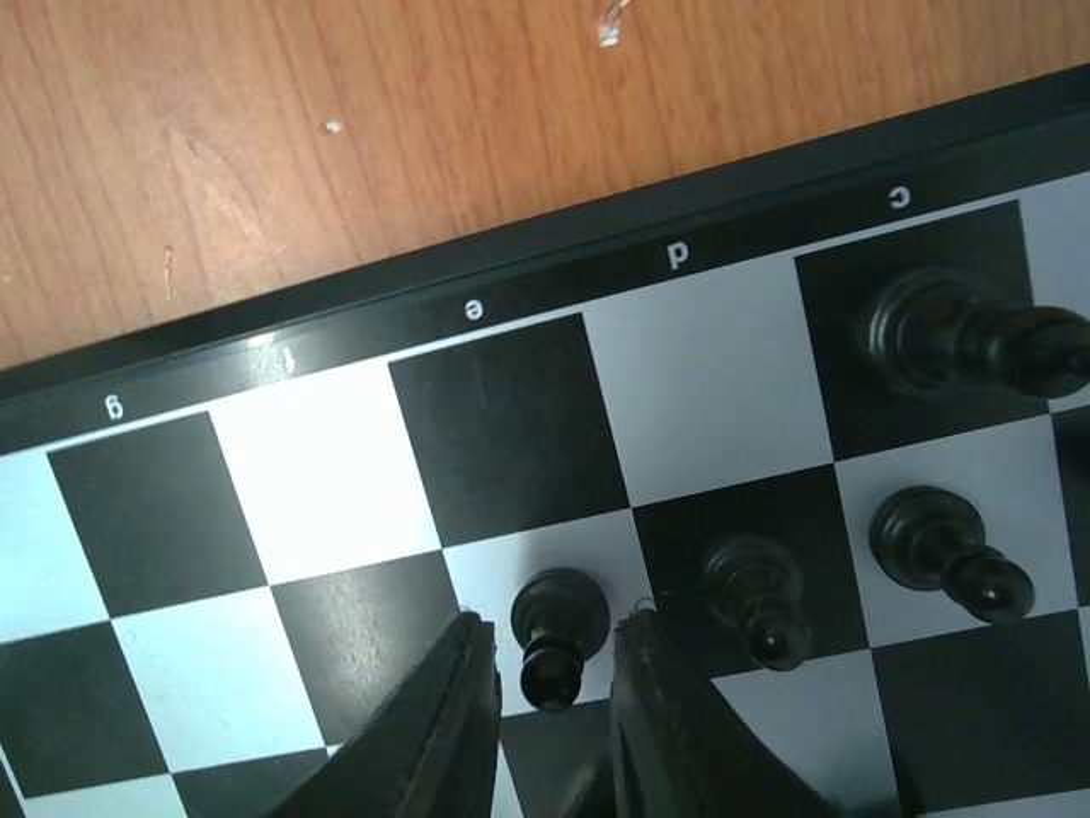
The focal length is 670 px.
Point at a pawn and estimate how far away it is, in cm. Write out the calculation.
Pixel: (929, 546)
Endpoints: (876, 516), (1033, 586)
Size in pixels = sqrt((1033 - 876)^2 + (586 - 516)^2) = 172 px
Physical size: about 2.2 cm
Depth = focal length * physical size / size in pixels = 670 * 2.2 / 172 = 8.6 cm
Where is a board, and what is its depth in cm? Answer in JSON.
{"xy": [251, 518], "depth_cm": 11.2}
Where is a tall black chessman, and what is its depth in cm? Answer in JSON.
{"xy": [940, 333], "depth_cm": 8.2}
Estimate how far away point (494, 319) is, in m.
0.102
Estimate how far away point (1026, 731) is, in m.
0.106
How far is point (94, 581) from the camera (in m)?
0.117
